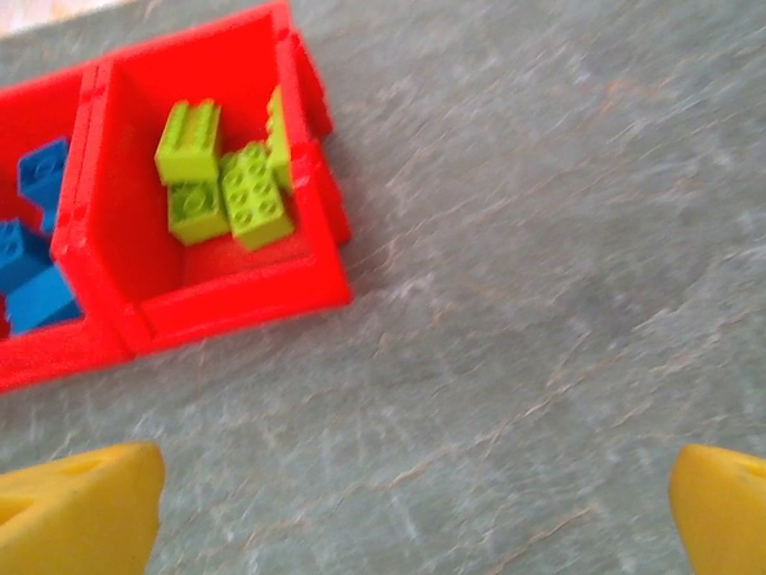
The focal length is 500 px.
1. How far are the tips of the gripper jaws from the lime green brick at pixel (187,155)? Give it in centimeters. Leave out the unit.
26.2
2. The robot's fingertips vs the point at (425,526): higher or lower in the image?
Higher.
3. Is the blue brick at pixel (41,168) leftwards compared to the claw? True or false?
True.
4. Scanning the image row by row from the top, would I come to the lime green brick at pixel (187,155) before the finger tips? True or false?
True.
